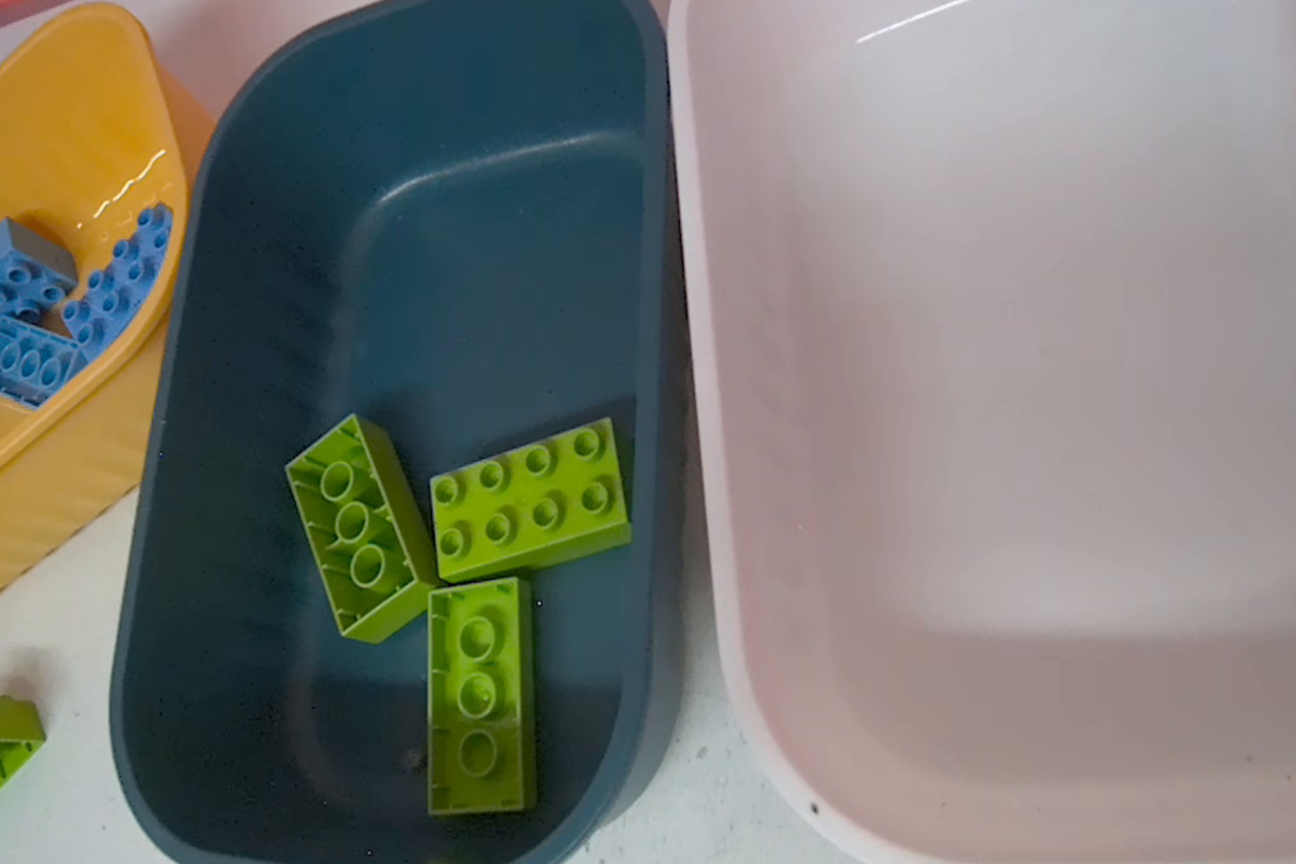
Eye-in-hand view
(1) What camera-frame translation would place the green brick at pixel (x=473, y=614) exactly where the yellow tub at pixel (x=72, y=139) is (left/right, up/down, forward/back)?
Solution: left by 19.1cm, then up by 18.2cm, then forward by 11.1cm
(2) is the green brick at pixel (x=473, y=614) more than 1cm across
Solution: yes
